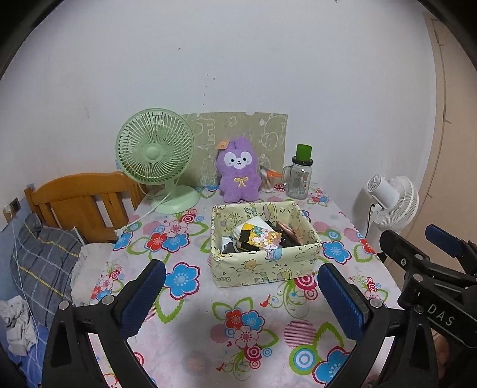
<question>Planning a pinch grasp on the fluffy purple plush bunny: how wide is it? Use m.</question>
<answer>Probably around 0.124 m.</answer>
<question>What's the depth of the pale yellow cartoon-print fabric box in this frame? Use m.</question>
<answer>Its depth is about 0.294 m.</answer>
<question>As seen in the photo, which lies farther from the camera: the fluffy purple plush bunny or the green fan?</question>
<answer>The fluffy purple plush bunny is more distant.</answer>
